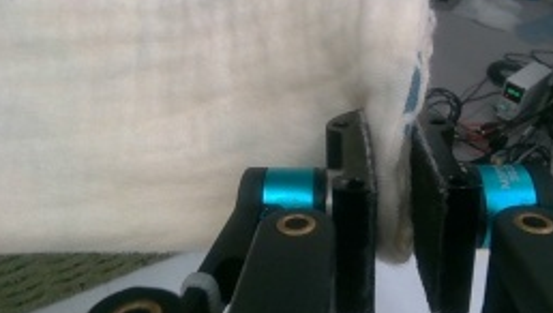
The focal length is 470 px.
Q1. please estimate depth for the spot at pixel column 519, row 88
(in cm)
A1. 147.4cm

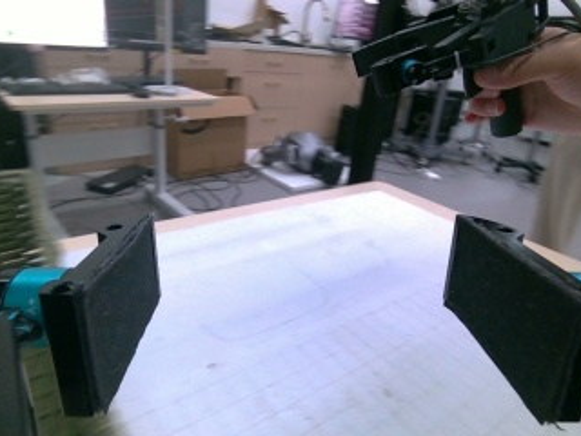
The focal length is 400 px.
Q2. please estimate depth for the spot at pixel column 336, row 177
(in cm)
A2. 272.3cm

